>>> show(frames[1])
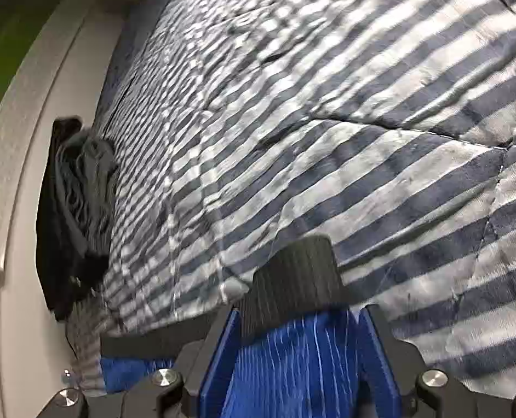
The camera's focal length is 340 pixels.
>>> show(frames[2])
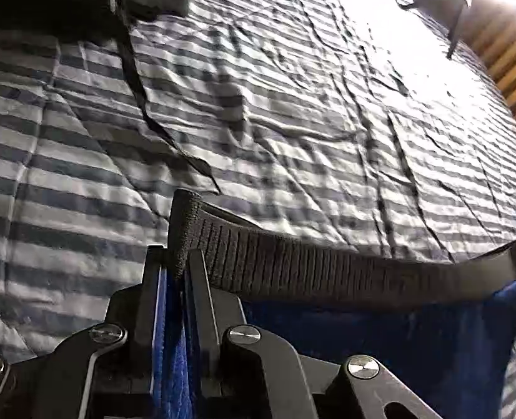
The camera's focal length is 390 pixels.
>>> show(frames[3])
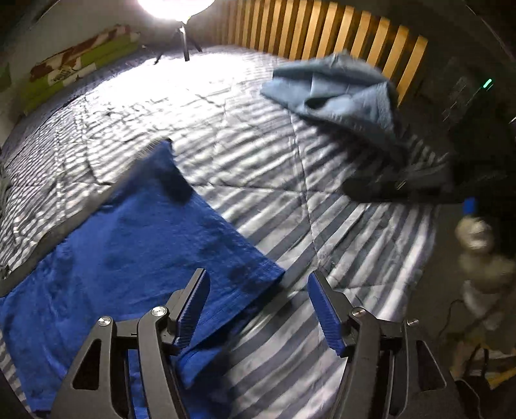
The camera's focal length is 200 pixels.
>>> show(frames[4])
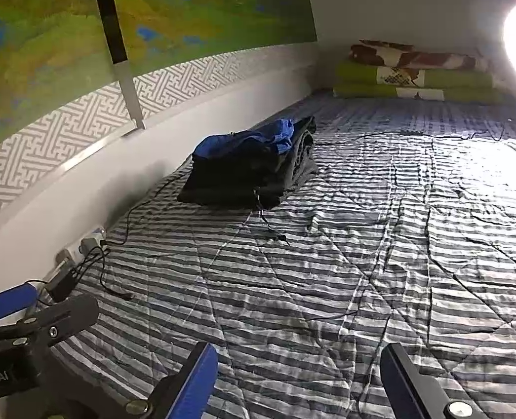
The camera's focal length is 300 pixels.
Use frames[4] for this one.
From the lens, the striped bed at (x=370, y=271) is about 15.1 inches away.
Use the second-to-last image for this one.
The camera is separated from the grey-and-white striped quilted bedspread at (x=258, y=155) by 9.0 inches.
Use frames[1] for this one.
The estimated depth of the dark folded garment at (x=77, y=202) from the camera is 17.3 inches.
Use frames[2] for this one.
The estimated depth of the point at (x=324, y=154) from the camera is 12.3 inches.
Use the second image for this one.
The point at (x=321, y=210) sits 11.2 inches from the camera.
